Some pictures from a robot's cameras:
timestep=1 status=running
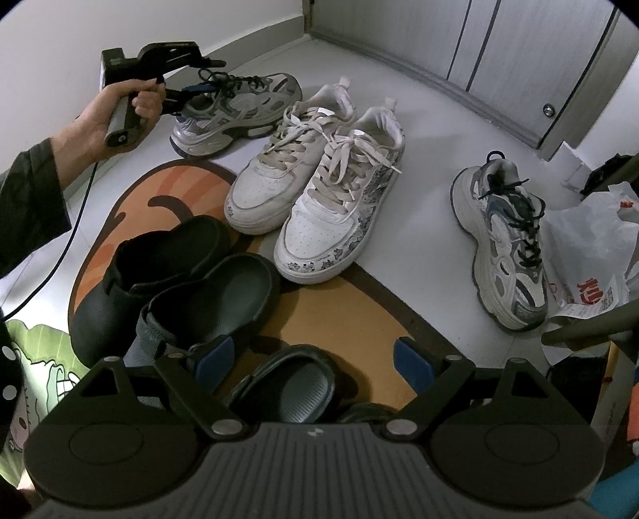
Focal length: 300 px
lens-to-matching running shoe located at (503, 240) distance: 330 mm.
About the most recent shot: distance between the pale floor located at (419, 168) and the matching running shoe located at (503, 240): 206 mm.
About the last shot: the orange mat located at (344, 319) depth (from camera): 375 mm.
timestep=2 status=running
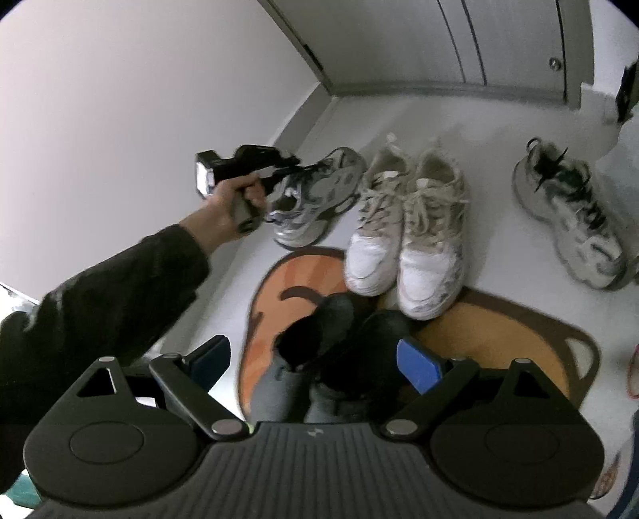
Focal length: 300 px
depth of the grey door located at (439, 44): 488 mm.
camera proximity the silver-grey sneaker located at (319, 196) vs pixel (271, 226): The silver-grey sneaker located at (319, 196).
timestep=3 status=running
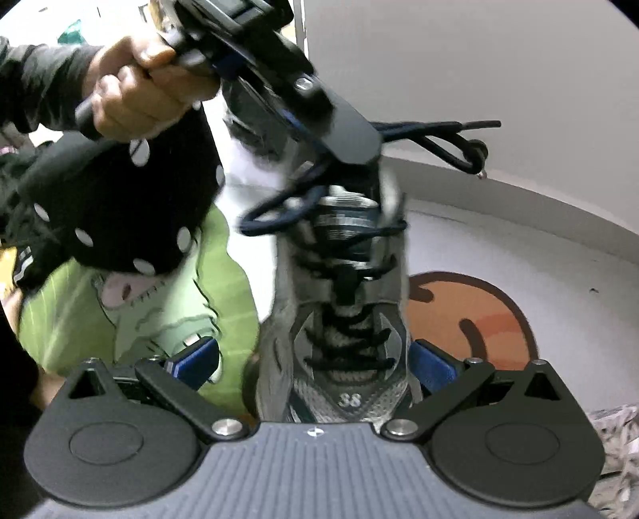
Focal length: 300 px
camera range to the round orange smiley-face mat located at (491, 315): 358 mm.
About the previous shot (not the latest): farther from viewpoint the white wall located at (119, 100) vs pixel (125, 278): The white wall located at (119, 100).
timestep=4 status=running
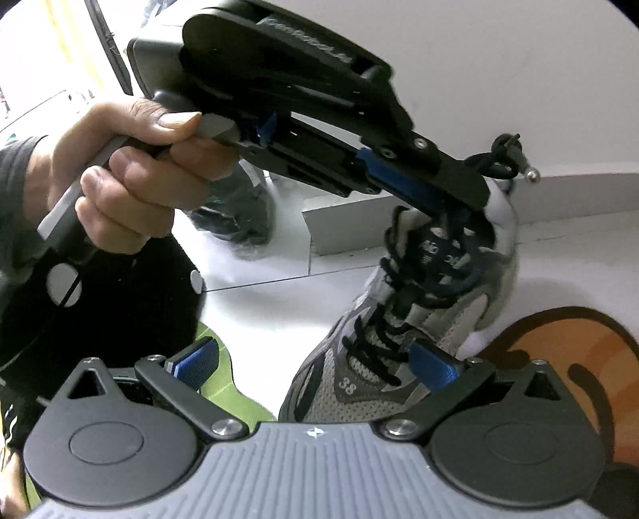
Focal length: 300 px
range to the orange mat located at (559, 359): 211 mm.
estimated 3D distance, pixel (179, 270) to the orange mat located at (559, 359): 460 mm.
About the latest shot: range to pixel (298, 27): 79 mm.
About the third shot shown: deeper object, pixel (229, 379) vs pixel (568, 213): Pixel (568, 213).
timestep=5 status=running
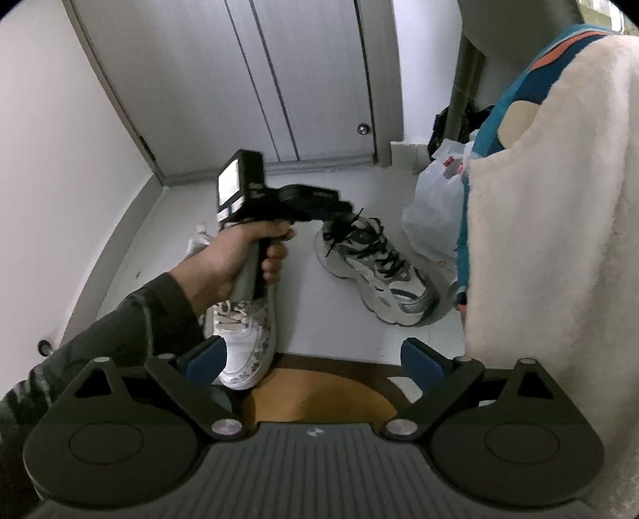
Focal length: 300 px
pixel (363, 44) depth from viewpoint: 466 mm.
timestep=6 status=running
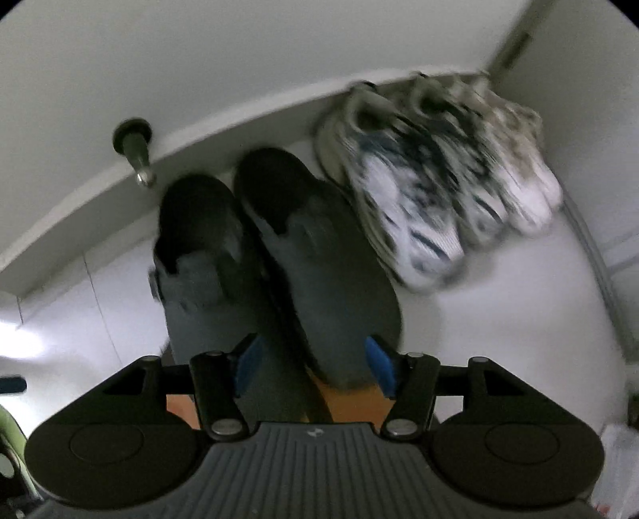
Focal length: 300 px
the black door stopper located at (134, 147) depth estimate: 198 mm.
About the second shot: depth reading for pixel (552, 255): 367 mm.
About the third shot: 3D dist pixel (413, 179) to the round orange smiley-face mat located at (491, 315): 242 mm.
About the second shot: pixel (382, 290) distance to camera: 479 mm.
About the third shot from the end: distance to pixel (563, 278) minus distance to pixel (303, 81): 167 mm.
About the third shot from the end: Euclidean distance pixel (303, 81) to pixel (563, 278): 351 mm.
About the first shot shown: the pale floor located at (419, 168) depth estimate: 469 mm.
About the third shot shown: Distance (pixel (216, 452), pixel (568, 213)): 580 mm.
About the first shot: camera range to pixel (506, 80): 429 mm.
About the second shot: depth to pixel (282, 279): 628 mm.
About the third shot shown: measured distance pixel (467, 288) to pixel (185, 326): 396 mm.
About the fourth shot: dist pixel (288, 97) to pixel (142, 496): 134 mm.
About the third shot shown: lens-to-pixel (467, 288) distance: 383 mm.
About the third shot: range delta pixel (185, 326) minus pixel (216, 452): 327 mm.
